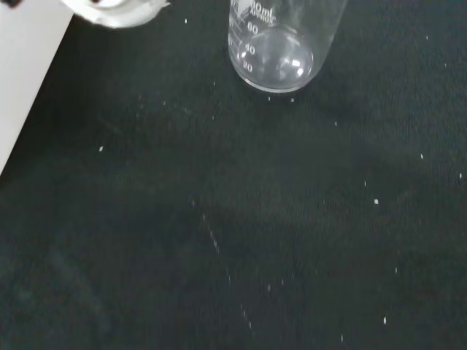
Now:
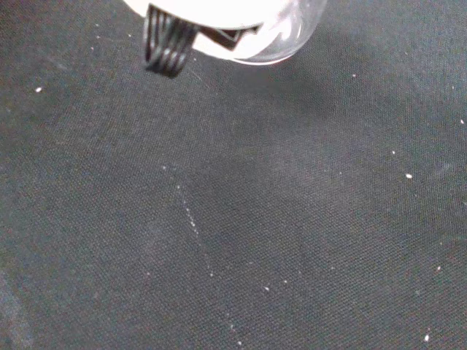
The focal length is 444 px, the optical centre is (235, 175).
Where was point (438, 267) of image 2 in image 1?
[396, 270]
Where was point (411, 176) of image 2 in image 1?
[378, 202]
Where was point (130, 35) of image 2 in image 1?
[164, 103]
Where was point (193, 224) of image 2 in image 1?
[215, 243]
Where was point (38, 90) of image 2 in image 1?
[101, 148]
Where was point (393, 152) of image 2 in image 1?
[365, 183]
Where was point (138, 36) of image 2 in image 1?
[170, 103]
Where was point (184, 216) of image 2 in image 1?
[208, 238]
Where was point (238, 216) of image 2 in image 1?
[248, 236]
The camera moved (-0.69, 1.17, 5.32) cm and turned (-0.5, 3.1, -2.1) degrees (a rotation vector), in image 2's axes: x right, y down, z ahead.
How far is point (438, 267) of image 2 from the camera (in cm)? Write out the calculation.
In image 1: (396, 270)
Lens distortion: small
Corrected for the turn = (396, 270) rotated by (0.5, -3.1, 2.1) degrees = (366, 270)
Shift in x = 366 - 438 = -72 px
Pixels from centre = 366 - 235 = 131 px
Depth = (focal length · move right - pixels from centre · move ahead) / shift = (444 · (-0.69) - 131 · 5.32) / (-72) = (-306.36 - 696.92) / (-72) = -1003.28 / (-72) = 13.9 cm
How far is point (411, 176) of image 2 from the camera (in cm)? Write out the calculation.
In image 1: (378, 202)
Lens distortion: small
Corrected for the turn = (378, 202) rotated by (0.5, -3.1, 2.1) degrees = (351, 202)
Shift in x = 351 - 411 = -60 px
Pixels from centre = 351 - 235 = 116 px
Depth = (focal length · move right - pixels from centre · move ahead) / shift = (444 · (-0.69) - 116 · 5.32) / (-60) = (-306.36 - 617.12) / (-60) = -923.48 / (-60) = 15.4 cm
